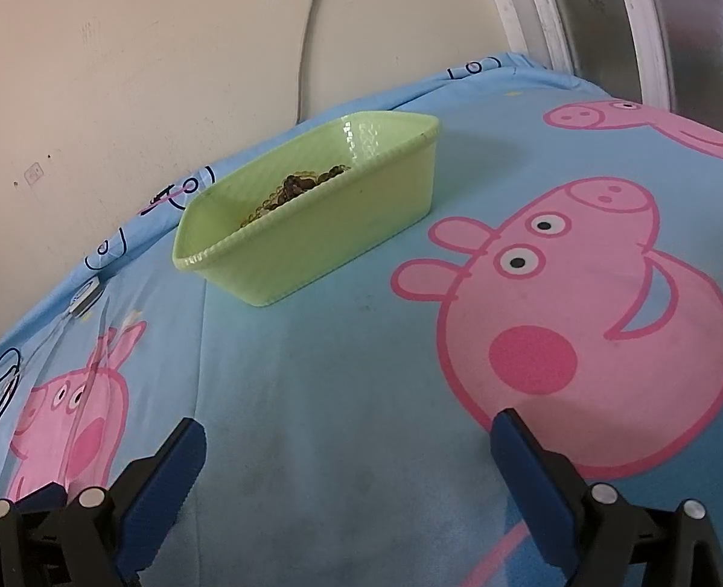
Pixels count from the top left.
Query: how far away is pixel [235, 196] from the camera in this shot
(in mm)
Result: About 311 millimetres from the camera.
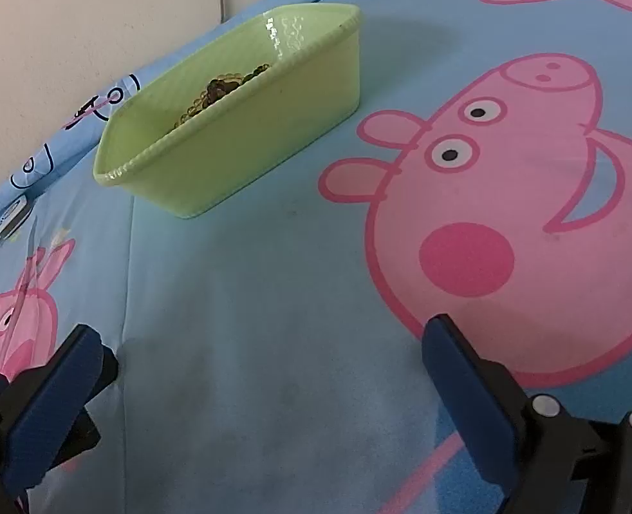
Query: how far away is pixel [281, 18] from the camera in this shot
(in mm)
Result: About 277 millimetres from the camera.
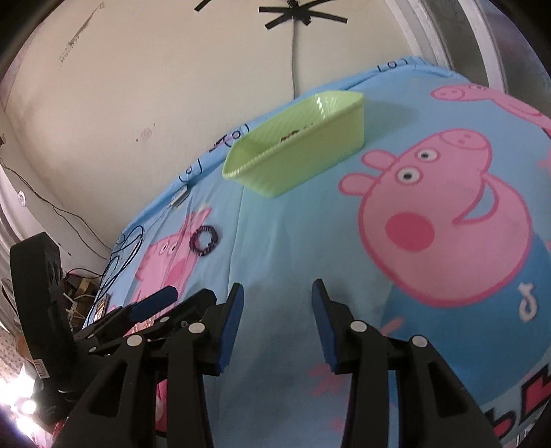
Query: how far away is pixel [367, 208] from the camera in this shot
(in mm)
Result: About 150 millimetres from the camera.
